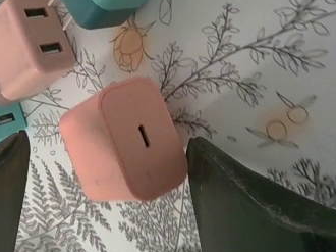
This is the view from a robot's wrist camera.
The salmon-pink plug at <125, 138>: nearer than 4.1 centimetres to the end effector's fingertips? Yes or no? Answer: yes
